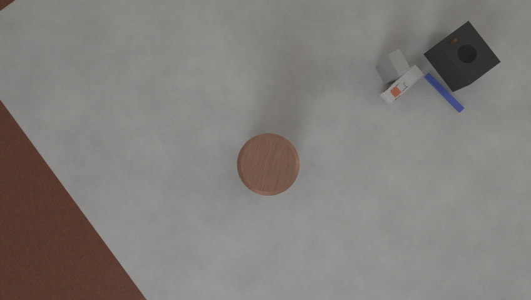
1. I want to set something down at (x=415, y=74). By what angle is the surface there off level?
around 0 deg
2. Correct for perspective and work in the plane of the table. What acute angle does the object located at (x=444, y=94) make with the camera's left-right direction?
around 46 deg
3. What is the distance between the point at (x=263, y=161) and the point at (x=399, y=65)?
around 215 millimeters
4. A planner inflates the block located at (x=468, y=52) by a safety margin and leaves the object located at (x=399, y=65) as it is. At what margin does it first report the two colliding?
around 51 millimeters
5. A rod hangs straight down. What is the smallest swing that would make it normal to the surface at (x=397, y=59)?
around 0 deg
